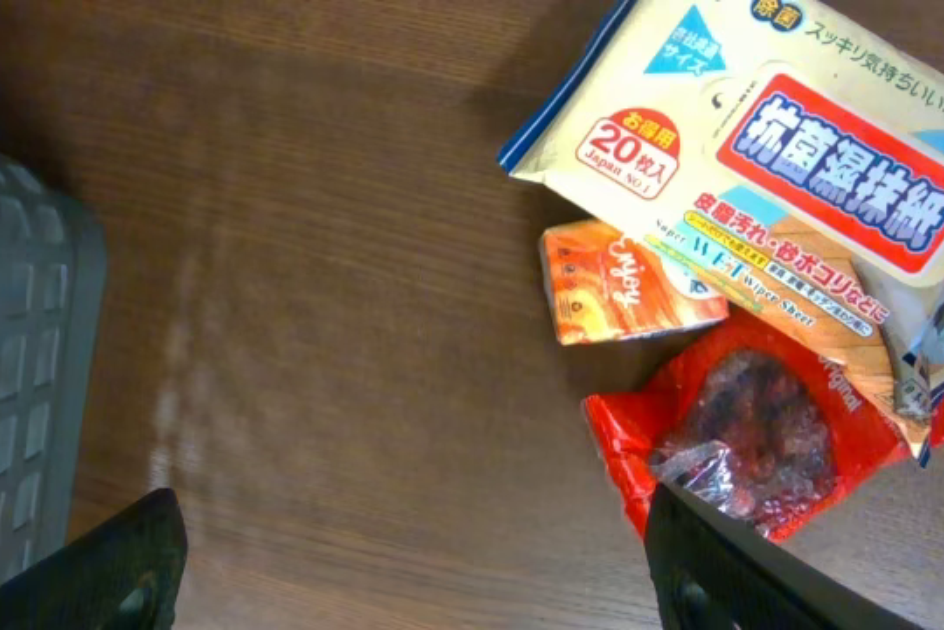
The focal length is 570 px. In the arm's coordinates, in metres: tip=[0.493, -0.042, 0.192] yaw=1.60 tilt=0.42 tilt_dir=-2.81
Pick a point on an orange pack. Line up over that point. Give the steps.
Orange pack: pixel (621, 296)
Where the gripper would land: (468, 360)
Error right in the picture ≈ 0.069 m
Error up in the picture ≈ 0.034 m
Picture right, in the arm's axes = (cos(yaw), sin(yaw)) = (cos(1.60), sin(1.60)) = (-0.029, 1.000)
Picture up, in the arm's axes = (-sin(yaw), cos(yaw)) = (-1.000, -0.029)
Move = error right * picture right + error up * picture up = 0.069 * (-0.029, 1.000) + 0.034 * (-1.000, -0.029) = (-0.036, 0.068) m
Goal = tip + move = (0.493, -0.042) + (-0.036, 0.068) = (0.457, 0.026) m
Length of the move = sqrt((-0.036)^2 + 0.068^2) = 0.077 m
Lined up already (within 0.02 m)? 0.077 >= 0.02, so no
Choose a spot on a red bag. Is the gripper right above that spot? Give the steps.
Red bag: pixel (750, 422)
Where the gripper would land: (468, 360)
Error right in the picture ≈ 0.124 m
Error up in the picture ≈ -0.020 m
Picture right, in the arm's axes = (cos(yaw), sin(yaw)) = (cos(1.60), sin(1.60)) = (-0.029, 1.000)
Picture up, in the arm's axes = (-sin(yaw), cos(yaw)) = (-1.000, -0.029)
Move = error right * picture right + error up * picture up = 0.124 * (-0.029, 1.000) + (-0.020) * (-1.000, -0.029) = (0.016, 0.125) m
Goal = tip + move = (0.493, -0.042) + (0.016, 0.125) = (0.509, 0.083) m
Length of the move = sqrt(0.016^2 + 0.125^2) = 0.126 m
Lined up (within 0.02 m)? 0.126 >= 0.02, so no
